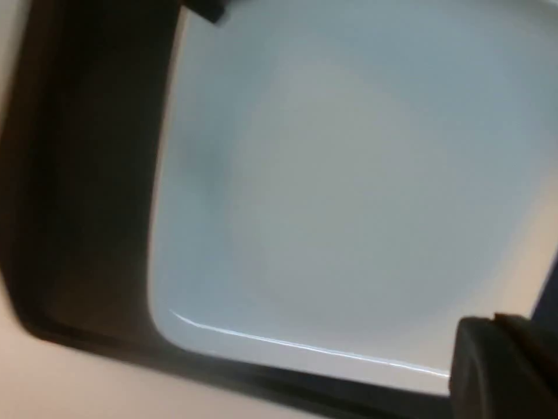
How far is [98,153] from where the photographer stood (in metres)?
0.368

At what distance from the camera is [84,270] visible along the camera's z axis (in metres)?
0.361

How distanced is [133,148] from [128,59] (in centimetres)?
6.3

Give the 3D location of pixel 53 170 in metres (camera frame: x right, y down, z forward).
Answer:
(-0.154, -0.027, 0.369)

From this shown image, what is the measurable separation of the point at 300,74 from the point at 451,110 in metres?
0.104

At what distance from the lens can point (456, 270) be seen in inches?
13.31

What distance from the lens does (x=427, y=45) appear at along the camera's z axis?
1.157 feet

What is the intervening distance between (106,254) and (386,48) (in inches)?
9.23

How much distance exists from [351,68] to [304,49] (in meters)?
0.035

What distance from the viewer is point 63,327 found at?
0.359m

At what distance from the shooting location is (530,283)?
333mm

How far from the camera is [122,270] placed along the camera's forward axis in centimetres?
35.9

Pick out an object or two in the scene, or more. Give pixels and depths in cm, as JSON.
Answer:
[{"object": "plate", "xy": [370, 192], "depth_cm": 34.9}, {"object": "tray", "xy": [74, 174], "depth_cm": 36.7}]

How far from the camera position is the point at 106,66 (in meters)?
0.374

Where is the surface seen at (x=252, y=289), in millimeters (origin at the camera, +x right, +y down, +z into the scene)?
(-17, 53, 348)
